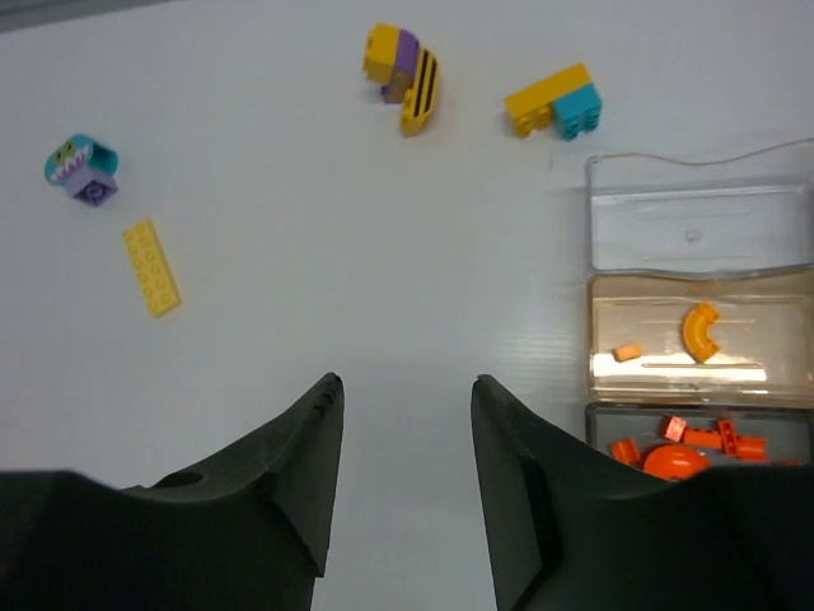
**Question:** What is the Euclidean distance from the gripper fingertips to the orange round lego at (677,461)? (in m) No need to be exact.
**Answer:** 0.27 m

